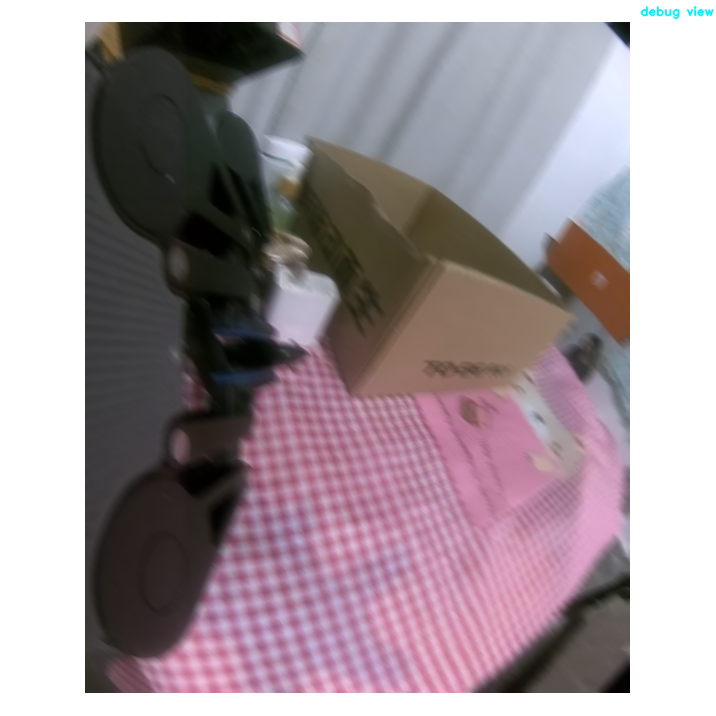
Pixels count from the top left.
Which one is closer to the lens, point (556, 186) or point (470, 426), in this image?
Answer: Point (470, 426).
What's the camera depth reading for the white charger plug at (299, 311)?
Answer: 8.4 inches.
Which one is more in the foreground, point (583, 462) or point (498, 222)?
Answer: Point (583, 462).
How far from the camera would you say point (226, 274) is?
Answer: 2.9 inches.
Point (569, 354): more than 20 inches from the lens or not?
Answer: Yes.
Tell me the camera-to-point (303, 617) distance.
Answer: 4.2 inches.
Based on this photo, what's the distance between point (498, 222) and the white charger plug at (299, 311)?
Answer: 53.4 inches.
